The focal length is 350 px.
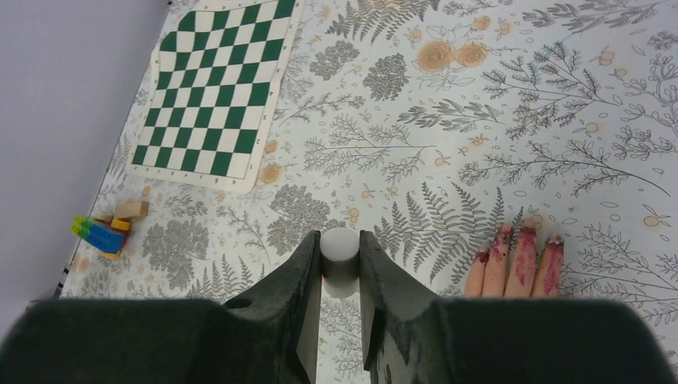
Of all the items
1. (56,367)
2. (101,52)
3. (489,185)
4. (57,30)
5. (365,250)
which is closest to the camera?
(56,367)

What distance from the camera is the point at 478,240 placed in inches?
12.70

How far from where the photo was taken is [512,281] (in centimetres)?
27.0

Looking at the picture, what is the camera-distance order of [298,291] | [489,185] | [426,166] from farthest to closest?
[426,166] → [489,185] → [298,291]

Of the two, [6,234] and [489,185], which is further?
[6,234]

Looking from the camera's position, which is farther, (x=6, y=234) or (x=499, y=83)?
(x=6, y=234)

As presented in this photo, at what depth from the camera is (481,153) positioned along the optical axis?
0.340 m

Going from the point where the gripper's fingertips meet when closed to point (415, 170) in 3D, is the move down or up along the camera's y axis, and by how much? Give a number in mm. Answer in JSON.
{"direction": "up", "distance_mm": 45}

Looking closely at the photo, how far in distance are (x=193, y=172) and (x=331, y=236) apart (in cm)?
47.1

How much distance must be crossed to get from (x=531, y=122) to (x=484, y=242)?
12.3cm

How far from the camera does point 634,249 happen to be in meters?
0.267

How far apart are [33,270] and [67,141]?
266 mm

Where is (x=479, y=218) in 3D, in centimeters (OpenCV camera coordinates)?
(13.0, 2.2, 32.7)

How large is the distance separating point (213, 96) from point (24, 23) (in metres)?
0.373

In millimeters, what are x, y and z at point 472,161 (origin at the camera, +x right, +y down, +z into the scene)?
(130, -35, 343)

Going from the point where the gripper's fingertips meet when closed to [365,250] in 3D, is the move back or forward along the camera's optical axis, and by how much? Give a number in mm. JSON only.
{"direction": "back", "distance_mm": 33}

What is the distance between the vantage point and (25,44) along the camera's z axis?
0.608m

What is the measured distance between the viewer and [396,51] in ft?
1.368

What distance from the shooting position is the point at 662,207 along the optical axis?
0.870ft

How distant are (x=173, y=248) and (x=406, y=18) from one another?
1.507ft

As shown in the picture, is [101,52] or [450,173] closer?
[450,173]

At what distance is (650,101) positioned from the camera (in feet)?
0.936

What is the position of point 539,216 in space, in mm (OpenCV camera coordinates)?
(174, 18, 304)

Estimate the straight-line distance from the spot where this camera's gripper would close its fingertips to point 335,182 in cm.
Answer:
26.6

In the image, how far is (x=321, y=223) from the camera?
0.409 m

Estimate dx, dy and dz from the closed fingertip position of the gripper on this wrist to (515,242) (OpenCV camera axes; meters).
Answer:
(0.155, 0.023, 0.157)

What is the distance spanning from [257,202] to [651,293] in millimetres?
410
